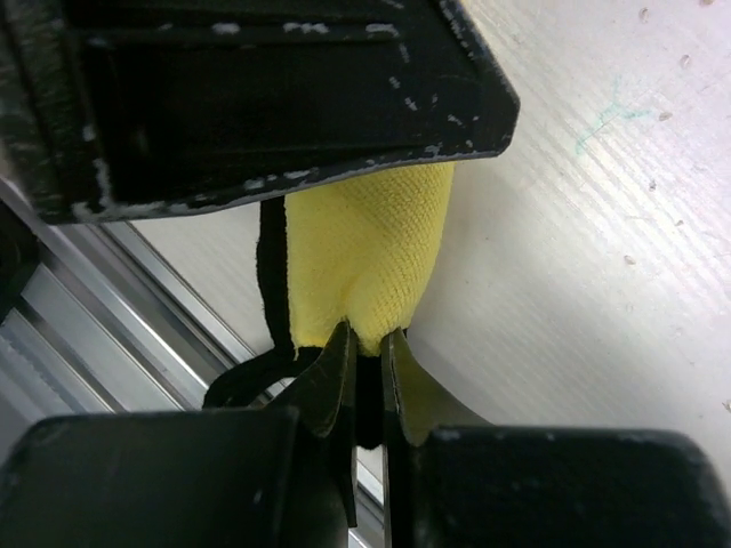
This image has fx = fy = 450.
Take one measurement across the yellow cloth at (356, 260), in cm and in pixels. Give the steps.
Real span ≈ 4.6 cm
Endpoints: (288, 262), (436, 258)
Span in pixels = √((436 - 288)² + (262 - 258)²) = 148 px
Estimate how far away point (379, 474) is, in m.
0.180
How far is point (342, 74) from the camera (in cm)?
7.5
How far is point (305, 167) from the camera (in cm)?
7.7
